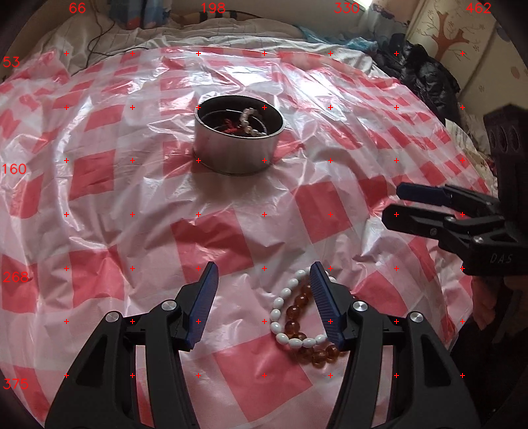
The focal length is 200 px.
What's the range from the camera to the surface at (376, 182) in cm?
24.4 cm

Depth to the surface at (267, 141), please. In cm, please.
18.4 cm

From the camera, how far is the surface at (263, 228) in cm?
16.7 cm

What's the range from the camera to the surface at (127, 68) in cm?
29.0 cm

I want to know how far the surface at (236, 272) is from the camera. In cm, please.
15.1 cm

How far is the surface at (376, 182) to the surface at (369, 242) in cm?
10.3 cm

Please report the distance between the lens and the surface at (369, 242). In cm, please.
18.8 cm

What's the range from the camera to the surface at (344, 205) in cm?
20.2 cm

